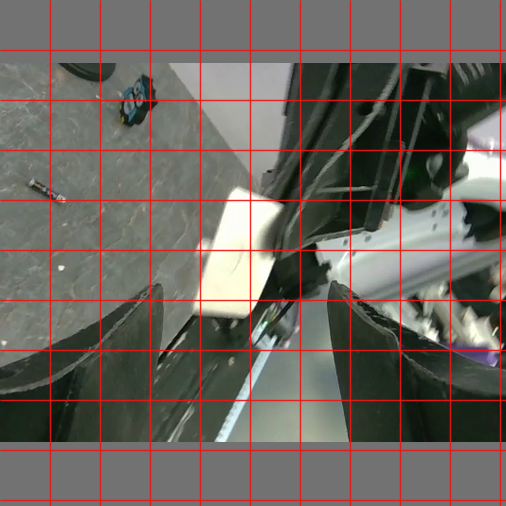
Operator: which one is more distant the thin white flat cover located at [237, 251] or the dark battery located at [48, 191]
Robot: the dark battery
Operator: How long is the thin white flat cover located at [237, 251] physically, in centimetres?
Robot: around 5.0 centimeters
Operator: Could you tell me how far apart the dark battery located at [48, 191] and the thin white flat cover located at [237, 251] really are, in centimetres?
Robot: around 38.3 centimeters
